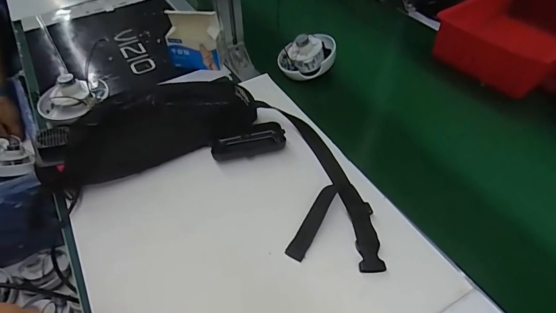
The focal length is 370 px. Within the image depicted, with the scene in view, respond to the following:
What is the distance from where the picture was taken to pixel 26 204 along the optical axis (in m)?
0.766

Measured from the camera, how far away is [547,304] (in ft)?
2.275

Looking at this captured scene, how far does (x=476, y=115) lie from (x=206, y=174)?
51.1 centimetres

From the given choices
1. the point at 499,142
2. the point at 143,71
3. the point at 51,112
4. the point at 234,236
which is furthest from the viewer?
the point at 143,71

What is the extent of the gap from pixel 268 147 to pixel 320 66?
200mm

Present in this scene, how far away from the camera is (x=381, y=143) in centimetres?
87.5

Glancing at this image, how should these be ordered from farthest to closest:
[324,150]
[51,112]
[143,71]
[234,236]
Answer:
[143,71] → [51,112] → [324,150] → [234,236]

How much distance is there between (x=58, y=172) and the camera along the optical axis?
1.718 ft

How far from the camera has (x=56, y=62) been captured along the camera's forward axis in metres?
0.815

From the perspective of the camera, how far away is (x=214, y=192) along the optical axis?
0.523 metres

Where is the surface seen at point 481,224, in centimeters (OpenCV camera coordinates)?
(40.7, 13.7, 74.3)

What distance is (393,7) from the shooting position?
92.1 centimetres

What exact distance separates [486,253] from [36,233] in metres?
0.942

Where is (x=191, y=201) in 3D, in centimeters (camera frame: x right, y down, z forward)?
(-11.9, 6.3, 51.4)

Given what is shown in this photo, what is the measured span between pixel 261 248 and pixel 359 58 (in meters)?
0.727

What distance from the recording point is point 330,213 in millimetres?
479

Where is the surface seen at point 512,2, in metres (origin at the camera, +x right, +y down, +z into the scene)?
(0.495, -0.324, 0.785)

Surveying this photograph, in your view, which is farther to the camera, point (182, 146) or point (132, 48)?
point (132, 48)

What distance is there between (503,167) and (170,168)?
0.605 m

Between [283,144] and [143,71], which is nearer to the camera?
[283,144]

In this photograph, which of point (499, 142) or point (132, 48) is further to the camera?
point (132, 48)

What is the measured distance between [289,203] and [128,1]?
831 mm

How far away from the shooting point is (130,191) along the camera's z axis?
1.757 ft
